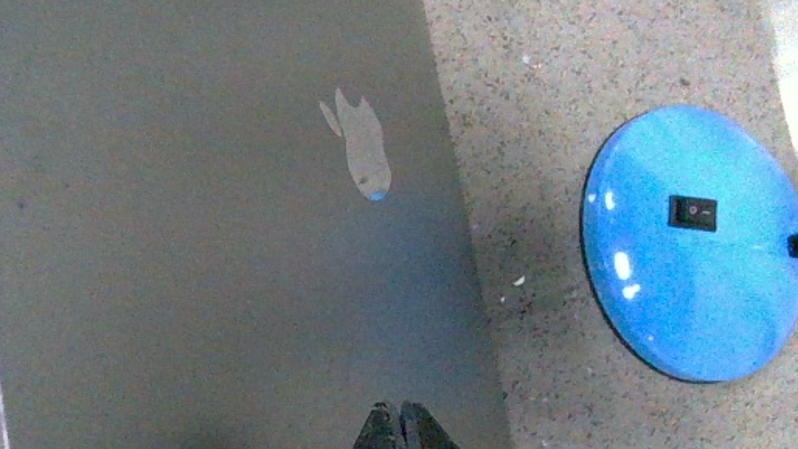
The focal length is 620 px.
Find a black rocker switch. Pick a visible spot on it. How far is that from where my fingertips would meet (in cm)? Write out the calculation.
Where the fingertips would meet: at (380, 423), depth ≈ 10.0 cm
Black rocker switch: at (693, 212), depth ≈ 27.1 cm
Forward = object depth - fingertip depth = 27.1 - 10.0 = 17.1 cm
Right of the fingertips ≈ 15.2 cm
Down from the fingertips ≈ -5.4 cm
Straight-line distance = sqrt(forward^2 + right^2 + down^2) = sqrt(17.1^2 + 15.2^2 + (-5.4)^2) = 23.5 cm
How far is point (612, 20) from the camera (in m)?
0.317
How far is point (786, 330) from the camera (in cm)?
30.8
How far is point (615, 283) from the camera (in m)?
0.278
